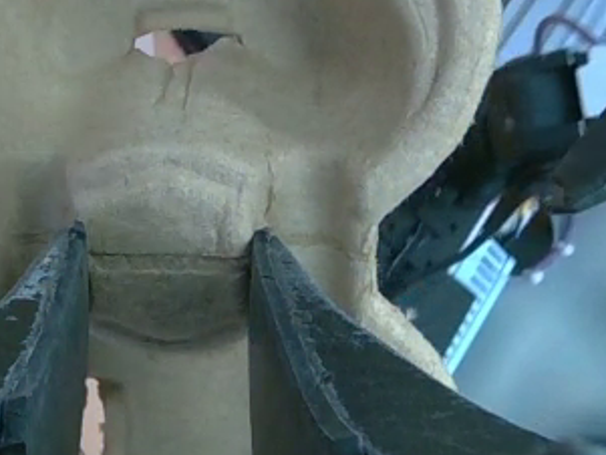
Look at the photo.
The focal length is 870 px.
sensor-to-spot at column 206, row 325 distance (mm):
152
the spot at column 415, row 250 observed depth (mm):
672
the spot at column 528, row 323 → the spot at column 109, row 395 length (mm):
596
real distance the spot at column 206, row 325 to the spot at column 224, row 9 (mm):
57
the spot at column 67, row 99 distance from viewpoint (mm):
151
closest to lens, the spot at column 224, row 9 or the spot at column 264, row 375:
spot at column 264, row 375
